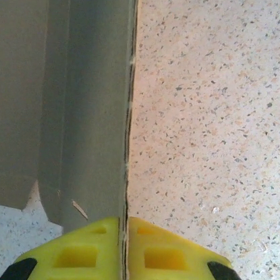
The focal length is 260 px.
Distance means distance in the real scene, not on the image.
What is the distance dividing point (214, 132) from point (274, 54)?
0.261 ft

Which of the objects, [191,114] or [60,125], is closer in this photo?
[191,114]

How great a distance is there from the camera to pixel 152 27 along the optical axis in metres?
0.252

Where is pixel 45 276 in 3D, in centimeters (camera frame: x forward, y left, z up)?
(5.6, 2.1, -3.0)

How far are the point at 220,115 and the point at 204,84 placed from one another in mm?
32

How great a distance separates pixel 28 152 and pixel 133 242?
0.225m

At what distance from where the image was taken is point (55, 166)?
0.844 feet

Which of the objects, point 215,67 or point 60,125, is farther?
point 60,125

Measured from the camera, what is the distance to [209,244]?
21.9 centimetres

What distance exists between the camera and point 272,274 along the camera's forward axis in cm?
20.5

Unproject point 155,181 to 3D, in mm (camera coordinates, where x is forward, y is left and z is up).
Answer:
(235, -13, -37)

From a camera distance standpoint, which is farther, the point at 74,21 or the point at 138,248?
the point at 74,21

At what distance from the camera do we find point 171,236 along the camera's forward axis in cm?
7.7

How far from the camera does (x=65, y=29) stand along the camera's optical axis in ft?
0.852

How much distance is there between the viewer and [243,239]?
21.3 cm

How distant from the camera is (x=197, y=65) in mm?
237

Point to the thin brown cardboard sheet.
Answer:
(94, 109)

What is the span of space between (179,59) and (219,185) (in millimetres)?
117
